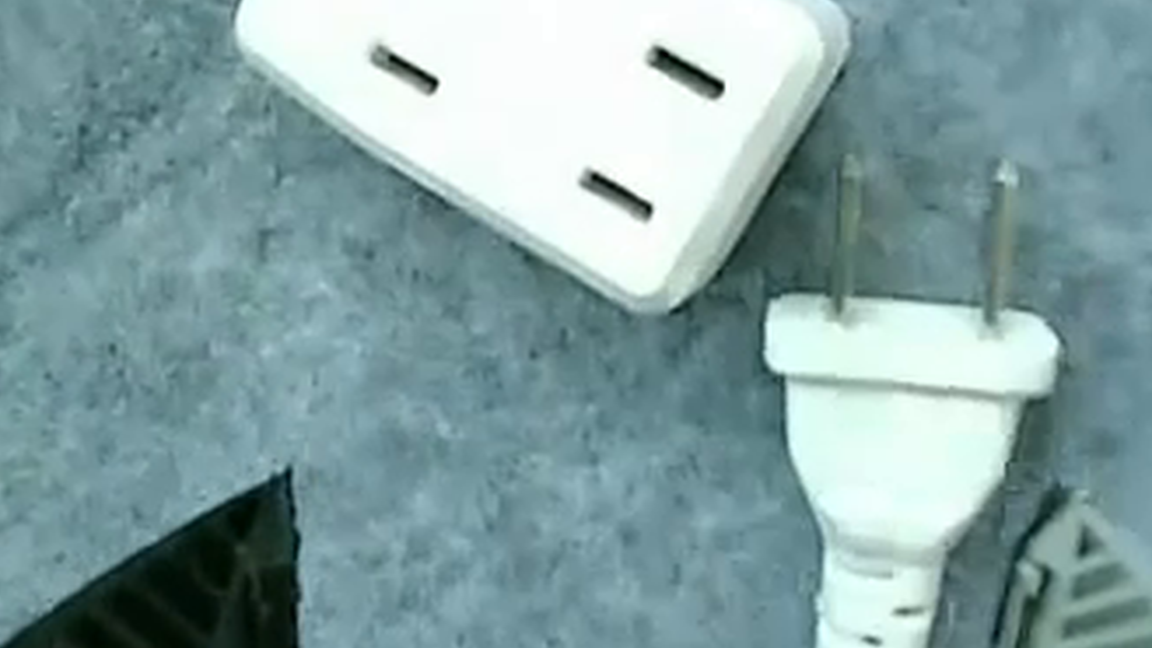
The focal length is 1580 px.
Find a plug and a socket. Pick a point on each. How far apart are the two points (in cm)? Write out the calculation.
Plug: at (908, 429), depth ~ 14.3 cm
Socket: at (551, 89), depth ~ 13.7 cm
Offset across the image ~ 4.4 cm
Depth offset = 14.3 - 13.7 = 0.6 cm
Distance = sqrt(offset across the image**2 + depth offset**2) = sqrt(4.4**2 + 0.6**2) = 4.4 cm
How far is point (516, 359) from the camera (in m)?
0.17
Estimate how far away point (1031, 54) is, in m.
0.14
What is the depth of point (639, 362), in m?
0.16
